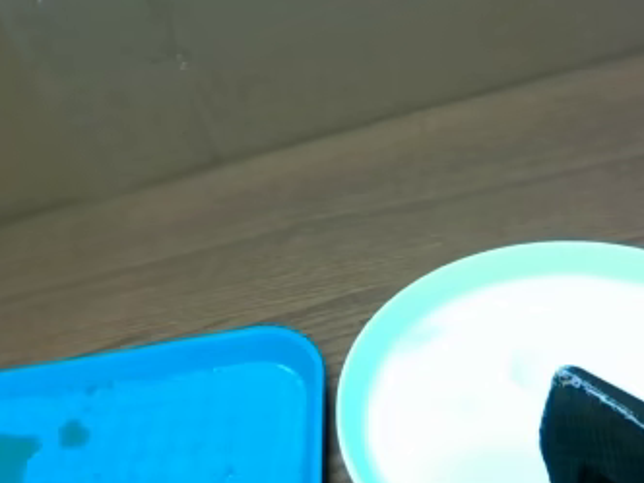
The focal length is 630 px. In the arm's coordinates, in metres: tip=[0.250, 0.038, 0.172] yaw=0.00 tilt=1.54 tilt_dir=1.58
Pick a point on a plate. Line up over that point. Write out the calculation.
Plate: at (536, 307)
Going straight down, the gripper lands: below the picture
Gap right in the picture ≈ 0.100 m
Gap up in the picture ≈ 0.192 m
Picture right, in the arm's axes = (cos(yaw), sin(yaw)) = (cos(0.00), sin(0.00)) = (1.000, 0.000)
Picture up, in the arm's axes = (-sin(yaw), cos(yaw)) = (0.000, 1.000)
Move = gap right × picture right + gap up × picture up = 0.100 × (1.000, 0.000) + 0.192 × (0.000, 1.000) = (0.100, 0.192) m
New position = tip + move = (0.250, 0.038) + (0.100, 0.192) = (0.350, 0.230) m
Distance to move = √(0.100² + 0.192²) = 0.216 m
Already lined up (within 0.02 m)? 0.216 ≥ 0.02, so no
